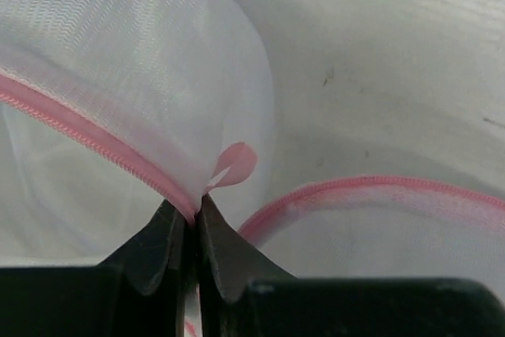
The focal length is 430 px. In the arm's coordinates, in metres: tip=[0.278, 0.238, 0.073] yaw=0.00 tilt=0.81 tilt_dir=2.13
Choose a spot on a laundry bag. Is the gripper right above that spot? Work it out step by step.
Laundry bag: at (70, 96)
Where the gripper would land: (219, 167)
Error right in the image: about -0.011 m
Error up in the image: about 0.035 m
Image right, in the arm's axes = (cos(yaw), sin(yaw)) = (cos(0.00), sin(0.00)) = (1.000, 0.000)
Image up, in the arm's axes = (-sin(yaw), cos(yaw)) = (0.000, 1.000)
Move = error right * image right + error up * image up = -0.011 * (1.000, 0.000) + 0.035 * (0.000, 1.000) = (-0.011, 0.035) m
Goal = tip + move = (0.278, 0.238) + (-0.011, 0.035) = (0.267, 0.273) m
Length of the move = sqrt((-0.011)^2 + 0.035^2) = 0.037 m
Lined up (within 0.02 m)? 0.037 >= 0.02, so no
